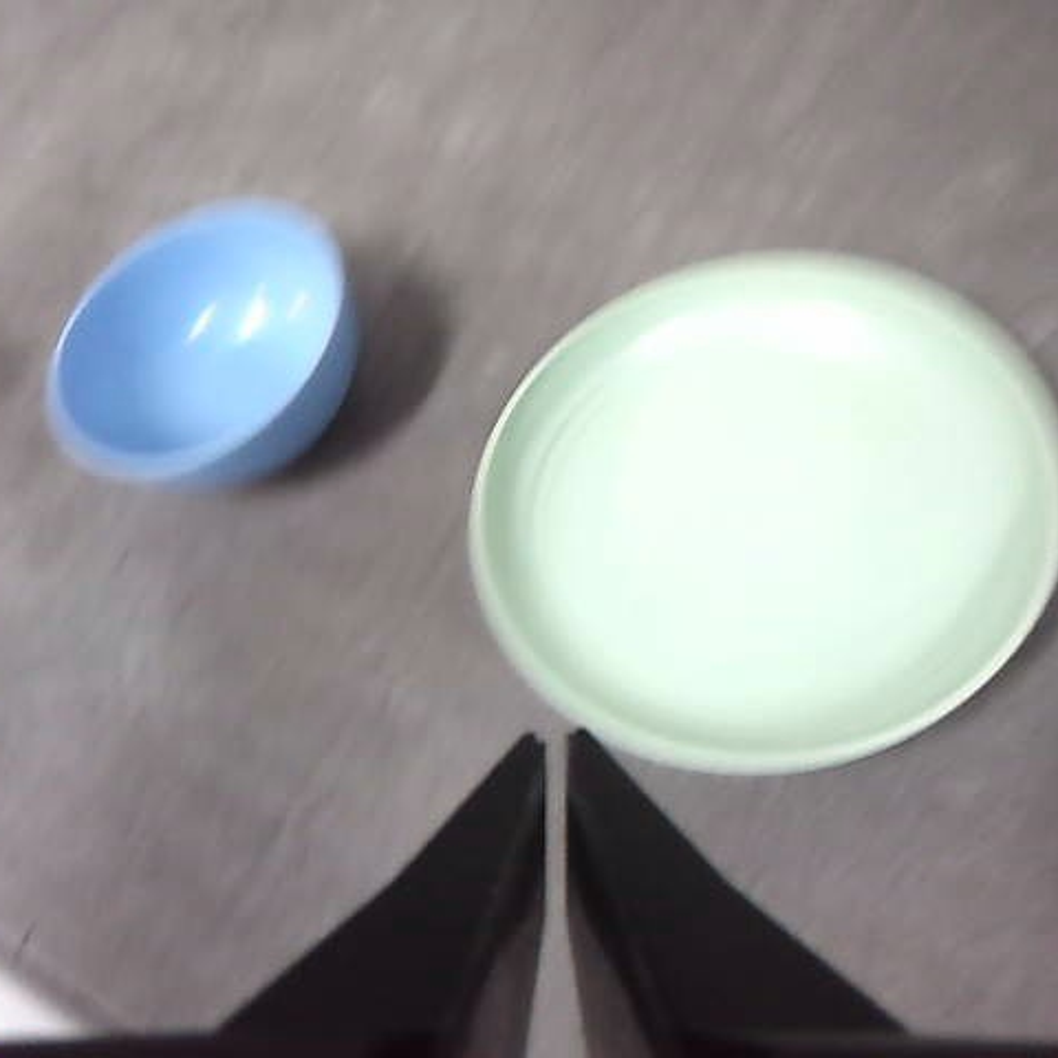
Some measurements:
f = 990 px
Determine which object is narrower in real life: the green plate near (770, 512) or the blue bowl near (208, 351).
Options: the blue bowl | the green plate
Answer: the blue bowl
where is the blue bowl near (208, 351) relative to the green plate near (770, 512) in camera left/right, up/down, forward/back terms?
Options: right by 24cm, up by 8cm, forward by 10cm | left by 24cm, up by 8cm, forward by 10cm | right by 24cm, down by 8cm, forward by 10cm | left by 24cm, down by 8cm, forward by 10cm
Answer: left by 24cm, up by 8cm, forward by 10cm
